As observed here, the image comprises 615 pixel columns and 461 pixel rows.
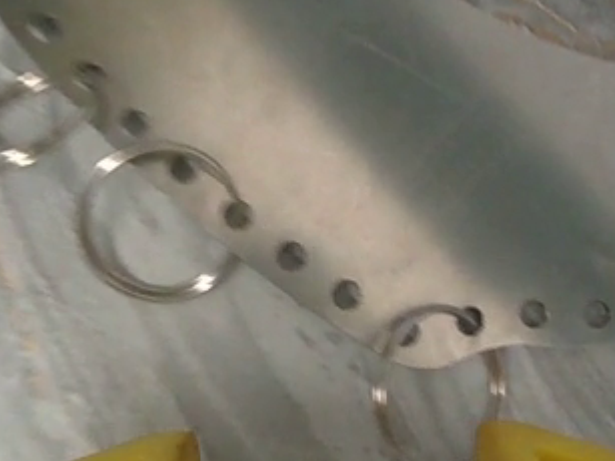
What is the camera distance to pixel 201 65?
0.118 metres

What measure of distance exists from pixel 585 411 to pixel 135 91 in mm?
82

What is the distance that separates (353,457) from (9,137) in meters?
0.068

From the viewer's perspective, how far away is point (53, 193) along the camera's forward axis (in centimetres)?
11.5

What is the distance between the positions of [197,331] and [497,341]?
44 mm

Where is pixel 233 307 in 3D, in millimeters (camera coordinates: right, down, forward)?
(-11, 11, 115)

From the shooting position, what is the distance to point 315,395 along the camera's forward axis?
0.374ft

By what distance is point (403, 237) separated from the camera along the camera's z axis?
0.383ft

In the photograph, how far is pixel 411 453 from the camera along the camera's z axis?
11.4 cm

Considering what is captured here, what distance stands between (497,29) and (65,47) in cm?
6.7

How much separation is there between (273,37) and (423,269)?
0.042 m

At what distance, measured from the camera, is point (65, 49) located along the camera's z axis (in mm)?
117

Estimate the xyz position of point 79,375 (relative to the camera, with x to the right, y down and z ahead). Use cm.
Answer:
(-3.2, 2.0, 11.3)

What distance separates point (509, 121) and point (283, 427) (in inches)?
2.24

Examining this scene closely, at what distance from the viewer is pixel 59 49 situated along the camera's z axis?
11.7 centimetres

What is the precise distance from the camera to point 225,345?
0.114m

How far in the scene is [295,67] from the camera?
118 mm

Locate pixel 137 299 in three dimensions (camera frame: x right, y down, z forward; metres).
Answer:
(-0.024, 0.010, 0.114)
